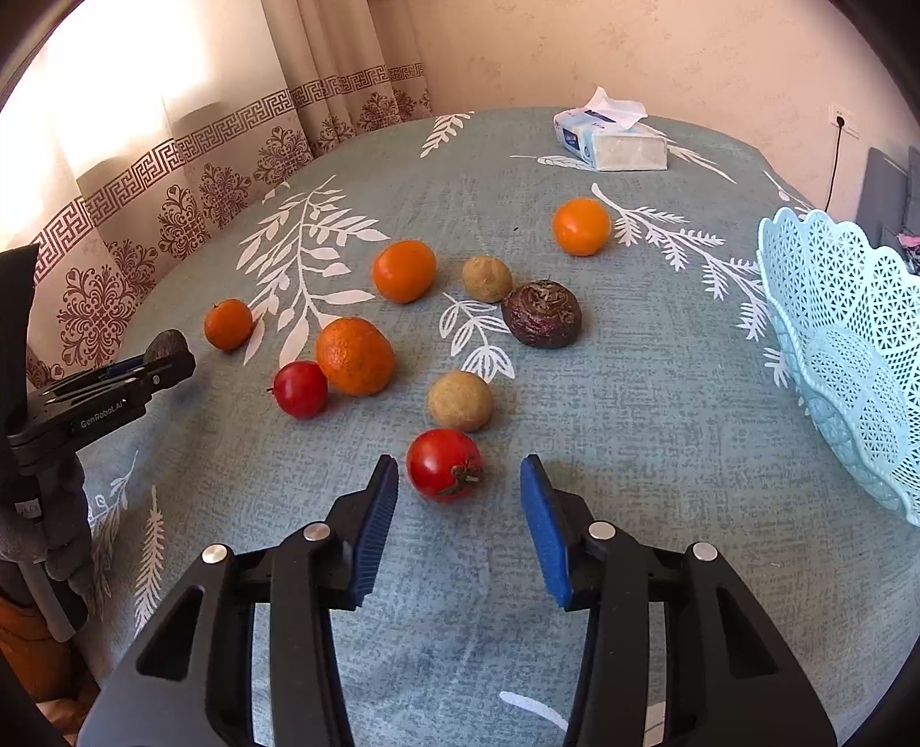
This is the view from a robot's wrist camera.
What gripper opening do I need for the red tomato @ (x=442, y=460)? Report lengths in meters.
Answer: Somewhere near 0.026 m.
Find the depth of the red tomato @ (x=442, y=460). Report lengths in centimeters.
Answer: It's about 11.7 cm away.
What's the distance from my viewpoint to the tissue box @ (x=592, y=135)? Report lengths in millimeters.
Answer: Depth: 270 mm.
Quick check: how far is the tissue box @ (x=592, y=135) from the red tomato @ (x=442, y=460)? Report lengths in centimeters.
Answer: About 33.6 cm.
